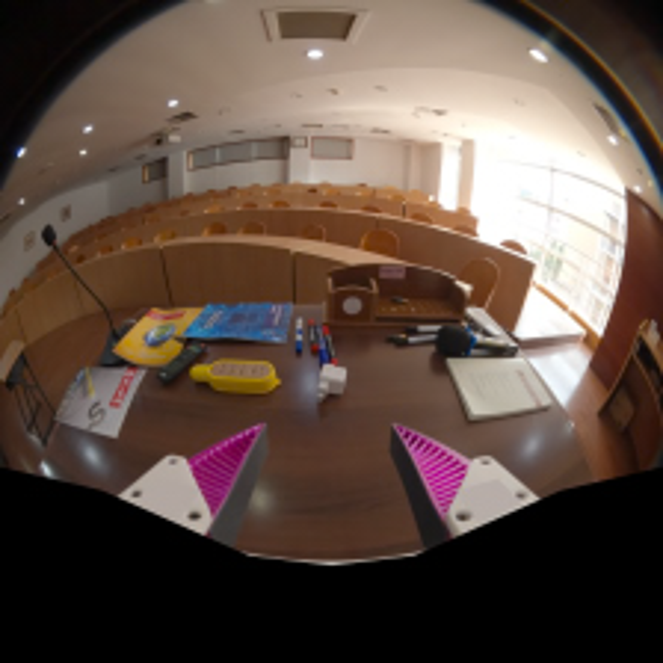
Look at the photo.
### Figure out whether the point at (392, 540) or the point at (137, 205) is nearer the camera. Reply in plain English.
It looks like the point at (392, 540) is nearer.

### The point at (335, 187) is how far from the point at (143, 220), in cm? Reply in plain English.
I get 410 cm.

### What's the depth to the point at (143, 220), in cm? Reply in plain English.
About 381 cm from the camera.

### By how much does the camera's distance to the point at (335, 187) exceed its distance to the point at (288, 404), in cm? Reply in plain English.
Around 439 cm, I think.

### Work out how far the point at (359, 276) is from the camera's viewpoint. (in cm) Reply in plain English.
Estimated at 72 cm.

